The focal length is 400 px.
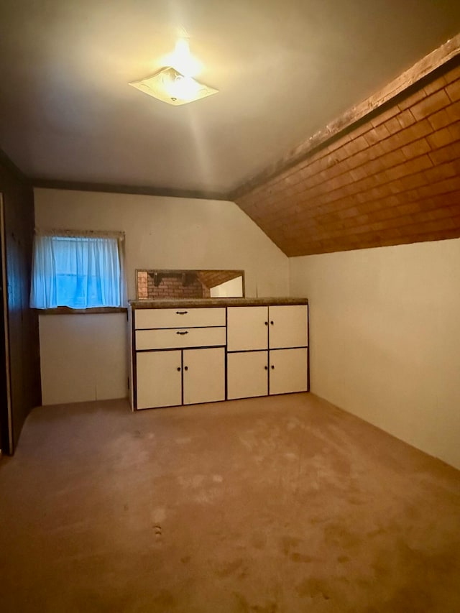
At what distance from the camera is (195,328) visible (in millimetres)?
3955

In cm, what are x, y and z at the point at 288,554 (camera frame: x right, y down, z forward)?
(27, 114, 183)

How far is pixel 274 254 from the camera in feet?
15.7

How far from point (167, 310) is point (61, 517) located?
2.05 m

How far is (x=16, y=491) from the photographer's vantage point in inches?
94.0

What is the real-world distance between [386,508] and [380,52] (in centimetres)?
230

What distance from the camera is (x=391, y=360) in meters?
3.18

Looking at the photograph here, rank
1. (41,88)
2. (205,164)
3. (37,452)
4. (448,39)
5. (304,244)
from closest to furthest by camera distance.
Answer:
(448,39) < (41,88) < (37,452) < (205,164) < (304,244)

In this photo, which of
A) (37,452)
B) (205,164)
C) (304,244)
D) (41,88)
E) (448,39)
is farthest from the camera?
(304,244)

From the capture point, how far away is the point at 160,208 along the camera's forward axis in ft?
14.3

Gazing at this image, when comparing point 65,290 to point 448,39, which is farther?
point 65,290

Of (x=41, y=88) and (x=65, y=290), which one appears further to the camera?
(x=65, y=290)

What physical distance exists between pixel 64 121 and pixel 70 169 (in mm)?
1112

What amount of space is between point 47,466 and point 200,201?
9.99ft

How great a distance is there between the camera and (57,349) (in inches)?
160

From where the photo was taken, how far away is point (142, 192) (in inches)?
168

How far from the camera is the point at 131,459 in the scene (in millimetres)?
2812

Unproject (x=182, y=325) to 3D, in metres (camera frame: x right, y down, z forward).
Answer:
(-0.46, 0.18, 3.91)

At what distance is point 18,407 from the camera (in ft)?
10.8

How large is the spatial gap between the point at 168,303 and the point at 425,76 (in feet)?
8.89

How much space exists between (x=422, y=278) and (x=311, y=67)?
1.66m

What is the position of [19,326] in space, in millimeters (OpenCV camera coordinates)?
(-1806, 173, 3408)

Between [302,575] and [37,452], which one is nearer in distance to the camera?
[302,575]
